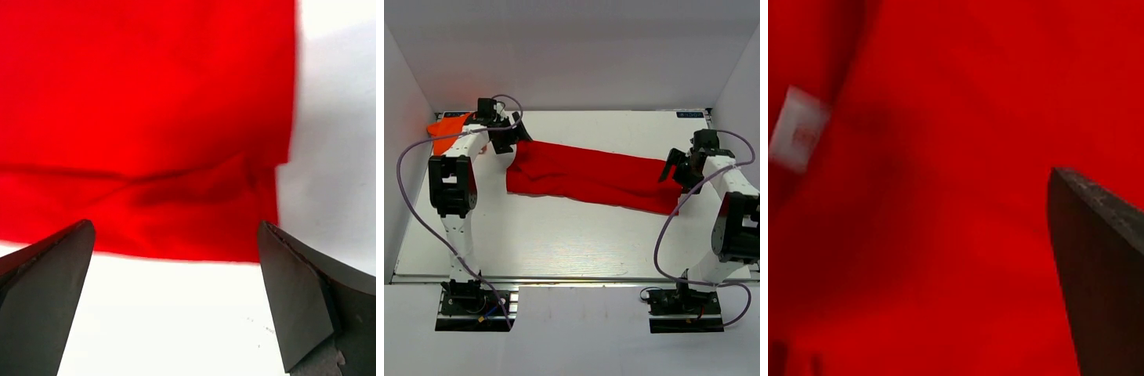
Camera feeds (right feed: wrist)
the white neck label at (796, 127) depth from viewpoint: 19.9 cm.
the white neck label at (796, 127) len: 2.6 cm.
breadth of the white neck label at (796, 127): 1.6 cm.
